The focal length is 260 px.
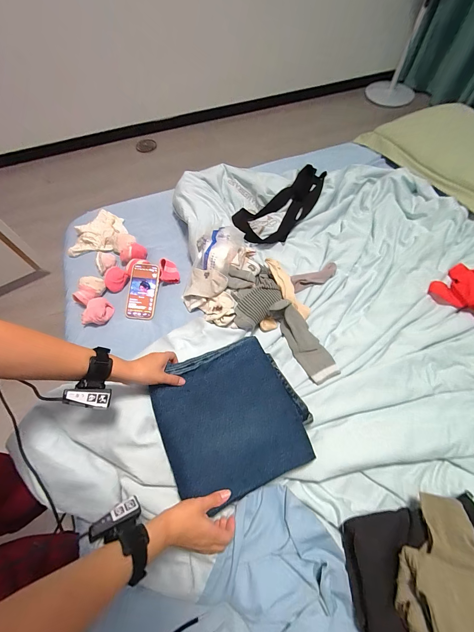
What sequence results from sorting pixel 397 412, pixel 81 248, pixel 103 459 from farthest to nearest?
pixel 81 248
pixel 397 412
pixel 103 459

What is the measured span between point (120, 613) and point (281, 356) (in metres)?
0.571

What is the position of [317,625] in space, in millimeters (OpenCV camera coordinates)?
(130, 498, 421)

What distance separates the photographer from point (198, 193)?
0.804 meters

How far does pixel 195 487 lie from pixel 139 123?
2.073 metres

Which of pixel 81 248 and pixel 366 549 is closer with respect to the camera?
pixel 366 549

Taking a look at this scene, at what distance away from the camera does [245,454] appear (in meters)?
0.489

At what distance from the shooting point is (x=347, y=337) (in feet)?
2.226

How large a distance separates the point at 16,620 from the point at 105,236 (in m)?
0.824

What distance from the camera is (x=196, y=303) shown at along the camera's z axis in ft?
2.353

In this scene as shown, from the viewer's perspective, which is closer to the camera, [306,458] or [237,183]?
[306,458]

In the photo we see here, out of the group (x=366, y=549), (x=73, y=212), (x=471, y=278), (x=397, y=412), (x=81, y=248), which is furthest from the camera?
(x=73, y=212)

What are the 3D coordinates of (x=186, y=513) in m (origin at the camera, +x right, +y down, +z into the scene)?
(-0.080, 0.312, 0.412)

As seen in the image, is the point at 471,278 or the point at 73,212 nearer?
the point at 471,278

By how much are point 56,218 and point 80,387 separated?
4.956ft

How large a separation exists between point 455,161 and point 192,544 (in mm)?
1620

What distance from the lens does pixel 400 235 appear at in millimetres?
818

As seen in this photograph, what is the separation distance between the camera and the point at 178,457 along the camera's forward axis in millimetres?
483

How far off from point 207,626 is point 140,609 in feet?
0.414

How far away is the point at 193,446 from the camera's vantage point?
0.490 meters

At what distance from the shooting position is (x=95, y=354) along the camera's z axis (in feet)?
1.441

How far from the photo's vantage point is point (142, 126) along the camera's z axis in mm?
1777

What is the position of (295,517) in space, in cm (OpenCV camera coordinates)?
(10.6, 36.6, 47.5)
